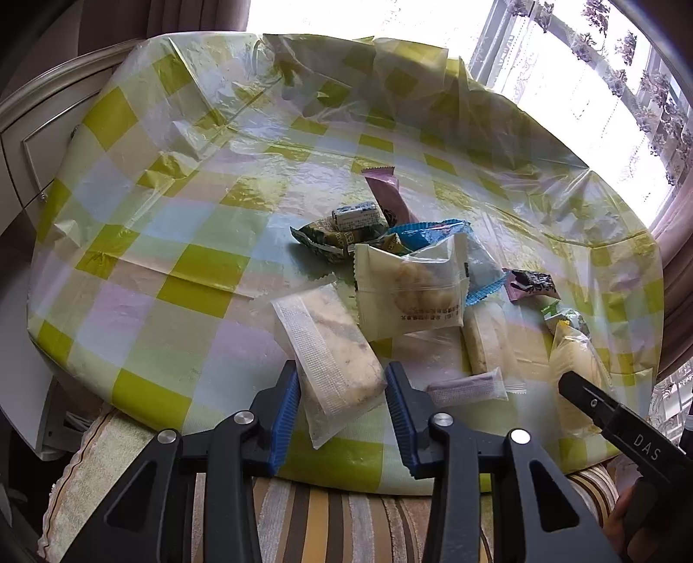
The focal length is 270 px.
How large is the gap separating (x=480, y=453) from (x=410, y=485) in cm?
8.9

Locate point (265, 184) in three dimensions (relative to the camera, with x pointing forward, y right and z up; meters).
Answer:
(0.249, -0.079, 0.118)

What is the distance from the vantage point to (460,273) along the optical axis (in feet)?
0.503

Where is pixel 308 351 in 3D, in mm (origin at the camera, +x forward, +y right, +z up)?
(116, -15, -23)

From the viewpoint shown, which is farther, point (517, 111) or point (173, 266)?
point (517, 111)

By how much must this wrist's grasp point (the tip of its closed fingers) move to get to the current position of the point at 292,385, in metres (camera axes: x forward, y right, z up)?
(-0.031, -0.019, 0.001)

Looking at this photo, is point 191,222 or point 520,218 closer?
point 191,222

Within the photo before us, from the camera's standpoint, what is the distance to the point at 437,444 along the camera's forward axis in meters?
0.069

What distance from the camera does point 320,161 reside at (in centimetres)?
29.8

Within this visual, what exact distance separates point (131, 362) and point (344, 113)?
48.9 cm

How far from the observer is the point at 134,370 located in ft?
0.410

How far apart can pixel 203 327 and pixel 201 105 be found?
30.5 centimetres

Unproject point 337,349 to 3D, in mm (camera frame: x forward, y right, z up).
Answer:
(117, -2, -22)

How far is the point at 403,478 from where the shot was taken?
12.6 centimetres

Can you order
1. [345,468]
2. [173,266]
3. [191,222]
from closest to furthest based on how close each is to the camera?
[345,468], [173,266], [191,222]

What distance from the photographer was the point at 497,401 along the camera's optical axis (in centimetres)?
16.4

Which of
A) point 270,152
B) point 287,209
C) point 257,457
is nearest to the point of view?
point 257,457

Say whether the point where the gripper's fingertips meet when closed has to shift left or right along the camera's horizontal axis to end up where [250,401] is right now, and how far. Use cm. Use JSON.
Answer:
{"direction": "left", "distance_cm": 5.1}

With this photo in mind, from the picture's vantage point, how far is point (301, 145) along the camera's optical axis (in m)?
0.318

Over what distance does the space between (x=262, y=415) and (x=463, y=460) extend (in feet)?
0.205

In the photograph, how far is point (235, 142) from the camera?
288 millimetres

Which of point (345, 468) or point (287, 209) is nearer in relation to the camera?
point (345, 468)

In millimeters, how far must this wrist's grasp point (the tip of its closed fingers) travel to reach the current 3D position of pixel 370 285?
52

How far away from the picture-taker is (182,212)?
205mm

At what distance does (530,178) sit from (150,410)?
679 mm

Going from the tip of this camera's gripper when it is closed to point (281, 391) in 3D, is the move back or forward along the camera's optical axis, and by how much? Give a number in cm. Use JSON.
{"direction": "back", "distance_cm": 3.8}

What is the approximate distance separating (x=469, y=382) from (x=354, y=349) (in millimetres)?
86
